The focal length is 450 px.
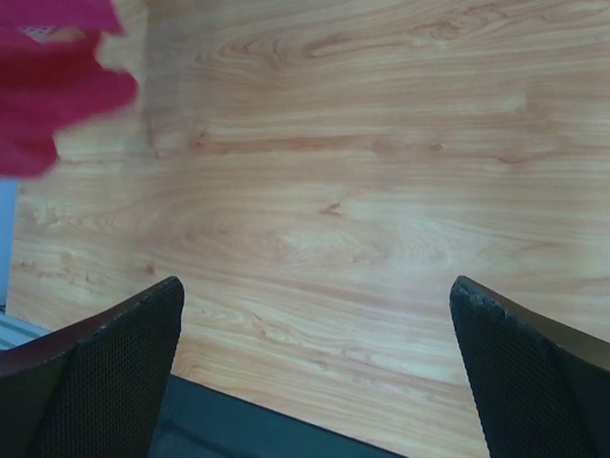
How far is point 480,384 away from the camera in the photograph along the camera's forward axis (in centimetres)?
12.6

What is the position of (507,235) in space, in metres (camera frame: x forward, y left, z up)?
(0.334, -0.155, -0.005)

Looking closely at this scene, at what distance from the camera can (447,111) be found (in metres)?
0.36

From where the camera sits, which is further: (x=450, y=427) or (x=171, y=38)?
(x=171, y=38)

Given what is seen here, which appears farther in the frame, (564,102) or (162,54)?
(162,54)

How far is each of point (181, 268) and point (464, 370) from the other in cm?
32.8

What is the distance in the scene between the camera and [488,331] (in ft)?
0.39

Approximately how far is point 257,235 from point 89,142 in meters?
0.34

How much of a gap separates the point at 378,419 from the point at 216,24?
0.45 meters

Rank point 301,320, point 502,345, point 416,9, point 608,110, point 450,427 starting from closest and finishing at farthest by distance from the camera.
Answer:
point 502,345 → point 608,110 → point 450,427 → point 416,9 → point 301,320

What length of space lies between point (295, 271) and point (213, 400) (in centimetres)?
17.6

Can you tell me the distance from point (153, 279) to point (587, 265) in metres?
0.46

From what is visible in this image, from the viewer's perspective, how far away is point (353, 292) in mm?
403

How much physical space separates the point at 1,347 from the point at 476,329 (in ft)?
2.73

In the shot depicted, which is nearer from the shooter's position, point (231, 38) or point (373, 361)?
point (373, 361)

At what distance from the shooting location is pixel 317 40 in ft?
1.43

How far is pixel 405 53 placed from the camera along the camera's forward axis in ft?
1.27

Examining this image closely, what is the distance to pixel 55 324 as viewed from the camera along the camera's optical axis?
66.1cm

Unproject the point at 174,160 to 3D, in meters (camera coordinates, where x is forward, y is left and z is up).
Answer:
(0.539, 0.155, 0.081)

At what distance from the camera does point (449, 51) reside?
36.6cm

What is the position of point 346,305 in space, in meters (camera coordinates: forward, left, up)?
(0.406, -0.038, -0.069)

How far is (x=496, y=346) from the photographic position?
113 mm

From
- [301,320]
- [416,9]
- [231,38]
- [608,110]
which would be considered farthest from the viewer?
[231,38]
